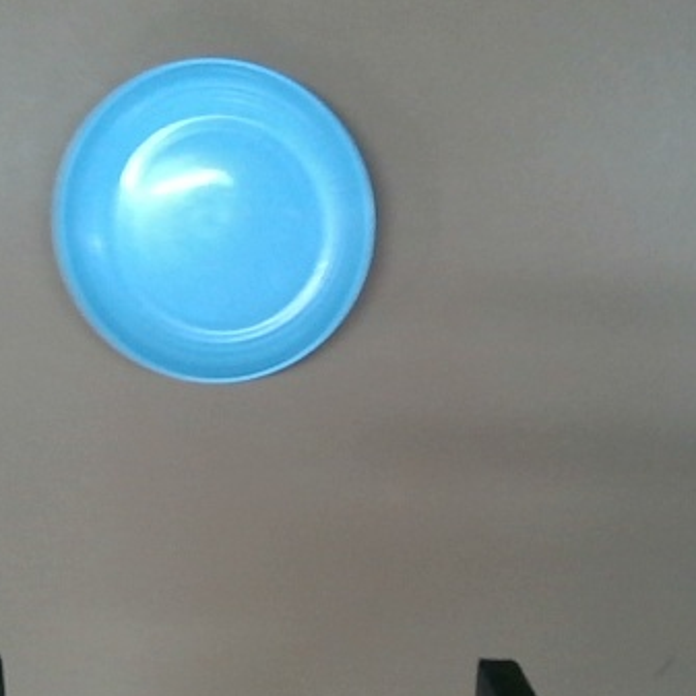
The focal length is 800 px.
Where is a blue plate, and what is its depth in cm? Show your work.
Pixel: (215, 222)
Edge pixels: (50, 220), (376, 220)
Size in the image = 376 - 50 = 326 px
Physical size ~ 20.5 cm
Depth = focal length * physical size / size in the image = 800 * 20.5 / 326 = 50.3 cm
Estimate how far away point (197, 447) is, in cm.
56.3
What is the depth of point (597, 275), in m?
0.527
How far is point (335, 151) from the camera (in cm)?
49.3
